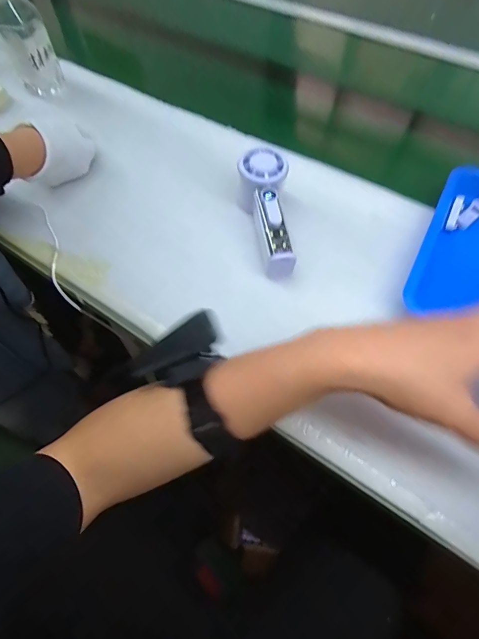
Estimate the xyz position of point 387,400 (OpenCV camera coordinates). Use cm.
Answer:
(9.8, 5.4, 23.8)

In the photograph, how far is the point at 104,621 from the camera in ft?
2.089

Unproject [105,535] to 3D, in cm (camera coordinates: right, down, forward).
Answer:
(-25.7, 41.3, 67.5)

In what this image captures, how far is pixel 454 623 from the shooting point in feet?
1.885

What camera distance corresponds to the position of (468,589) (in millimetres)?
588

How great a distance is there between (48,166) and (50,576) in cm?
67.5

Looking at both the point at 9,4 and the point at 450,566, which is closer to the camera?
the point at 9,4

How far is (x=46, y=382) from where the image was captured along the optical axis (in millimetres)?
664

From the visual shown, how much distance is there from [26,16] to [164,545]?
3.026 ft

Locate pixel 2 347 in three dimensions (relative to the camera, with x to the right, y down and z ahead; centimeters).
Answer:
(-34.7, 4.1, 51.1)

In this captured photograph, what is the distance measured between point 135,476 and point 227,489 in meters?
0.564

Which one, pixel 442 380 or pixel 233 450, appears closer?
pixel 442 380

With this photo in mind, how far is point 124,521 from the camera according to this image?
694mm

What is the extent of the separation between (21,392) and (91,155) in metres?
0.437

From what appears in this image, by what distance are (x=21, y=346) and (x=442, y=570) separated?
0.783 m

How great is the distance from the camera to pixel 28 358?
56.1 centimetres

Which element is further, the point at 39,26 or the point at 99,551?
the point at 99,551

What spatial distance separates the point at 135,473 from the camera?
0.883 feet

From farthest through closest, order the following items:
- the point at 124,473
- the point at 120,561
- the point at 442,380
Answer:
the point at 120,561, the point at 124,473, the point at 442,380

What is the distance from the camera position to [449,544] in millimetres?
278

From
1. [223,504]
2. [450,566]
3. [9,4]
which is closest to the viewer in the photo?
[9,4]

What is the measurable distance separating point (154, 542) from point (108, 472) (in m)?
0.563

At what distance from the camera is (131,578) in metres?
0.679
